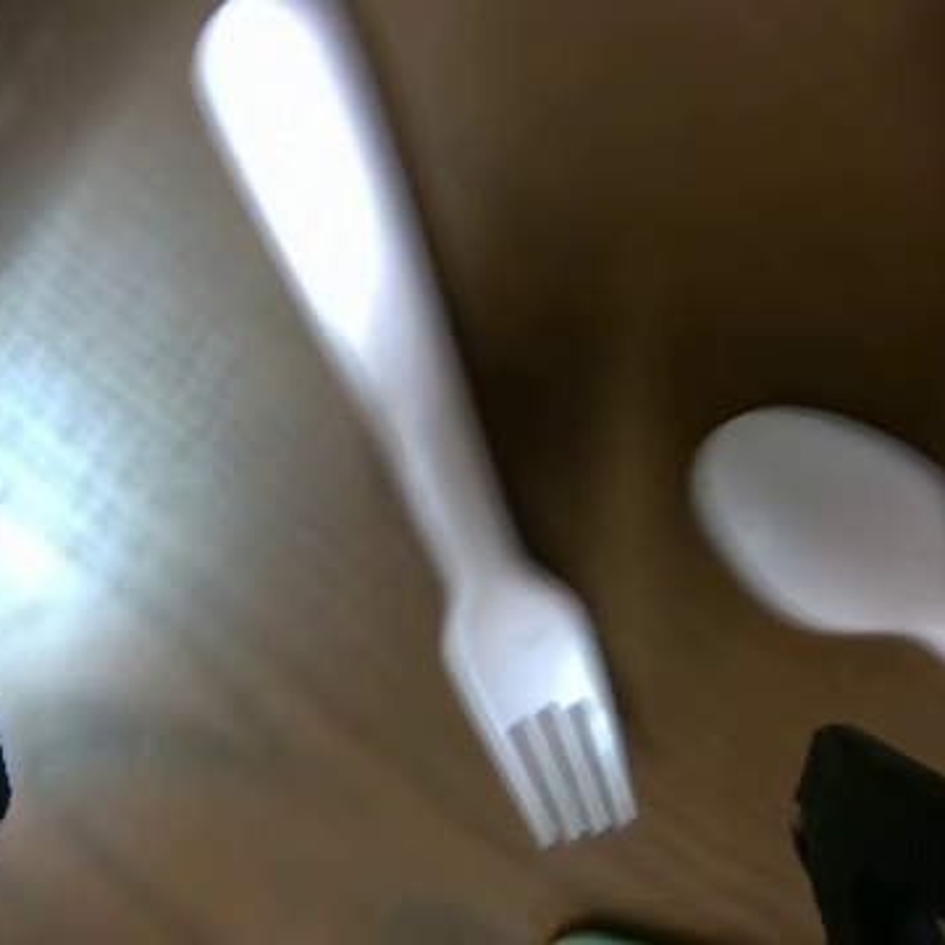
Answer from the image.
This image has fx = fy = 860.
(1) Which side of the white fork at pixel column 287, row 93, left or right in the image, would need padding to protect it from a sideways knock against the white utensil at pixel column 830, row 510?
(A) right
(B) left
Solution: A
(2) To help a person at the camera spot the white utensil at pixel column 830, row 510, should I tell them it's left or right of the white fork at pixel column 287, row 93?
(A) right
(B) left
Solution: A
